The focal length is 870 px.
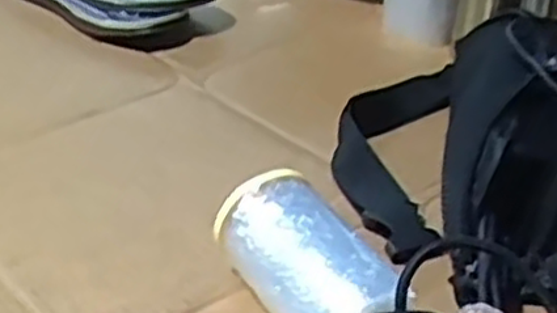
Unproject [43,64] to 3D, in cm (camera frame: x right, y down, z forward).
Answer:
(-20.6, -8.1, 76.0)

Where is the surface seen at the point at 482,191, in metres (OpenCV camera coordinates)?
(0.117, 0.020, 0.504)

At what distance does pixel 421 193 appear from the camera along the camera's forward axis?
0.60 meters

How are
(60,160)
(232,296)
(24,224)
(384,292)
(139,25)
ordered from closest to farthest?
(384,292)
(232,296)
(24,224)
(60,160)
(139,25)

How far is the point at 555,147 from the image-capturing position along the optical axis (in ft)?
1.70

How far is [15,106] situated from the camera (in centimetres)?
69.3

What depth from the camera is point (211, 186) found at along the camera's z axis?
609mm

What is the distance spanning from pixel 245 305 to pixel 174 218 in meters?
0.11

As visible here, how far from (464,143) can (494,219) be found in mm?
54

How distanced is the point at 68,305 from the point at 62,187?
0.422 ft

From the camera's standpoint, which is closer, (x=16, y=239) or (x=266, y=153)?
(x=16, y=239)

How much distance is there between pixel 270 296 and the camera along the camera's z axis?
46.2cm

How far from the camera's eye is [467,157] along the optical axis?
522 mm

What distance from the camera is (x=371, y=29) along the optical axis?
0.82 m

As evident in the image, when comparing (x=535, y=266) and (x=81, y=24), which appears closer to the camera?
(x=535, y=266)

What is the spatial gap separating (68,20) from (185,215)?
1.040 ft

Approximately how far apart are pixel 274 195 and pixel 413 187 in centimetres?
14.7

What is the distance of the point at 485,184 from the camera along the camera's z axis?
1.654 feet

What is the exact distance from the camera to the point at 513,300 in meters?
0.48

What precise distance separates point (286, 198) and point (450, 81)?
0.924ft

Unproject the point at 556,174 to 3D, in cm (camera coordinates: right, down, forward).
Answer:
(16.3, 1.1, 51.7)

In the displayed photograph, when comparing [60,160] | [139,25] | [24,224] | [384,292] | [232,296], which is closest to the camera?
[384,292]

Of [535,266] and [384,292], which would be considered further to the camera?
[535,266]
